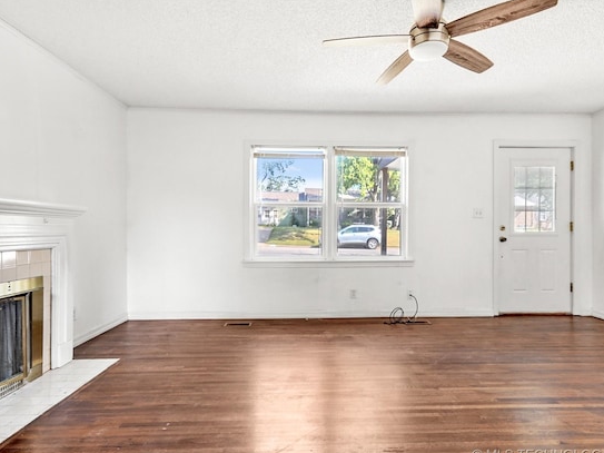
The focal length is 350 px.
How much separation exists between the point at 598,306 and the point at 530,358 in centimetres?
213

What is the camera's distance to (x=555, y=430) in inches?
72.6

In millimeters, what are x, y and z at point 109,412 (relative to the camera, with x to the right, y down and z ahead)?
(-1143, 1109, 2155)

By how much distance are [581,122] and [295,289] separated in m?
4.10

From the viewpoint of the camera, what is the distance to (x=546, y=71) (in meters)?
3.11

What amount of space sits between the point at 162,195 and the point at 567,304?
5138mm

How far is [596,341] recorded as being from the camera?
327cm

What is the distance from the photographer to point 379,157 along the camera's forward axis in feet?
14.4

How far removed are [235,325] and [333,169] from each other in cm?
215

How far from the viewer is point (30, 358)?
260 centimetres

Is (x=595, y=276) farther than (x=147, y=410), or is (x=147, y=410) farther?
(x=595, y=276)

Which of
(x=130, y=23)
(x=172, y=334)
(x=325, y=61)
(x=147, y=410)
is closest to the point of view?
(x=147, y=410)

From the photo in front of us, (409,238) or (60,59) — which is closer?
(60,59)

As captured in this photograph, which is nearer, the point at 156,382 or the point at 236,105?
the point at 156,382

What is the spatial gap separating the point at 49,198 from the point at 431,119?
13.3ft

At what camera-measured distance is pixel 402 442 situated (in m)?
1.78

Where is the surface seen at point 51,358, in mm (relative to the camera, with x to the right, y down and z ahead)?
(-1932, 1027, 2827)

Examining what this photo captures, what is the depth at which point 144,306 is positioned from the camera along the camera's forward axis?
429 cm

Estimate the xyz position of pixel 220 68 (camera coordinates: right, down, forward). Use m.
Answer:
(-0.71, -1.40, 3.19)

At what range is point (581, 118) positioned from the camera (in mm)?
4262

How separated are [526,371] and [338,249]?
2303 mm

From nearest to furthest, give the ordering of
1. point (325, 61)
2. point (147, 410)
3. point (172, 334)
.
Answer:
point (147, 410)
point (325, 61)
point (172, 334)

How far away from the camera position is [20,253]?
254 cm
